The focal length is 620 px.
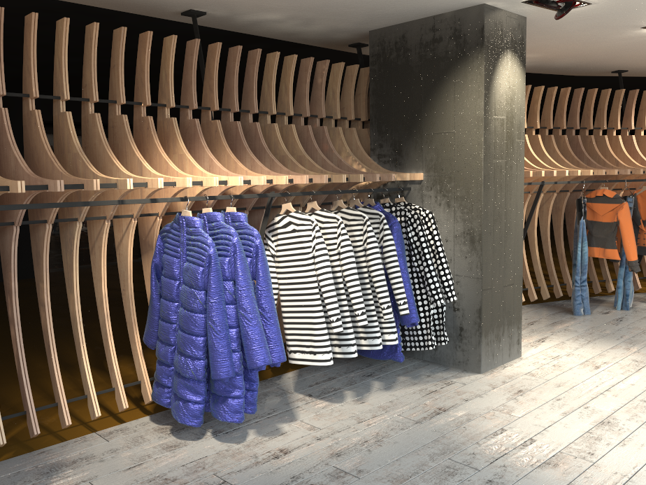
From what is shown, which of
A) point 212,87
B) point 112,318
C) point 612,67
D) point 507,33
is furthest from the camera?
point 612,67

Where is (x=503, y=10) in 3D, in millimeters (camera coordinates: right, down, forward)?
(1372, -1759, 4718)

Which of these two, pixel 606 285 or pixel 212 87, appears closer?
pixel 212 87

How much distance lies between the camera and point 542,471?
10.7ft

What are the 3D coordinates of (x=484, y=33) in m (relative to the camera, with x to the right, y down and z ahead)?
(1.19, -1.53, 4.55)

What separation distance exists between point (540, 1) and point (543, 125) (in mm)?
3058

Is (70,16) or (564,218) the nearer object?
(70,16)

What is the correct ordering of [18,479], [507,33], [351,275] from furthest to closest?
[507,33] → [351,275] → [18,479]

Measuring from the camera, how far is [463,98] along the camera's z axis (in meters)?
4.72

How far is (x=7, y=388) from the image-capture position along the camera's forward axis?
184 inches

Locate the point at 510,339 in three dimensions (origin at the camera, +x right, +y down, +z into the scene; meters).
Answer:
(1.54, 0.80, 5.12)

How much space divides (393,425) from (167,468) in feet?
4.53

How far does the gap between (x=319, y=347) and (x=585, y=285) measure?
388cm

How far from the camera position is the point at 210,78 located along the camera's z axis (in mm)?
4484

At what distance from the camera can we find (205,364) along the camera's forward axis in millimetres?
3591

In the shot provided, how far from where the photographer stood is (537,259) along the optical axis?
7.27 meters

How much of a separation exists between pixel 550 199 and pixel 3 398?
595 cm

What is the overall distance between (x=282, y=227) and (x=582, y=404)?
2326mm

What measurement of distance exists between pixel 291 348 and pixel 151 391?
37.8 inches

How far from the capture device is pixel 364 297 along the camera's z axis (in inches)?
173

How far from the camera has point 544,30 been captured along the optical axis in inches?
215

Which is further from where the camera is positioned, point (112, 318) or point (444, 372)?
point (112, 318)

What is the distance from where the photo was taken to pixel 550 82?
31.4 ft
